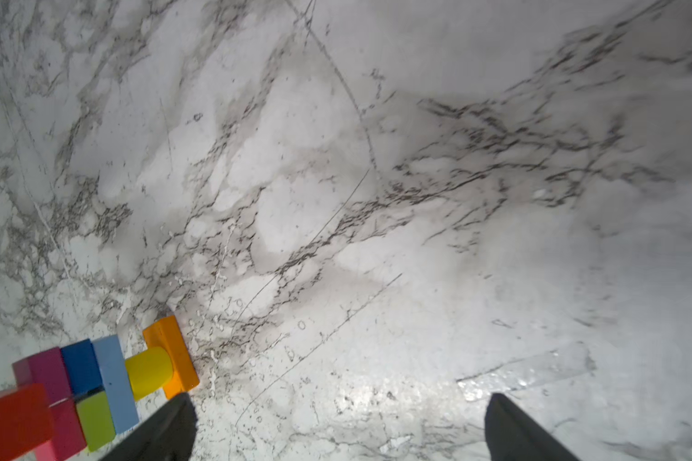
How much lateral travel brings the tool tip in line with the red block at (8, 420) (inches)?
6.6 in left to line up with the red block at (8, 420).

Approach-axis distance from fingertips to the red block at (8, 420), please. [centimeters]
Around 3.9 cm forward.

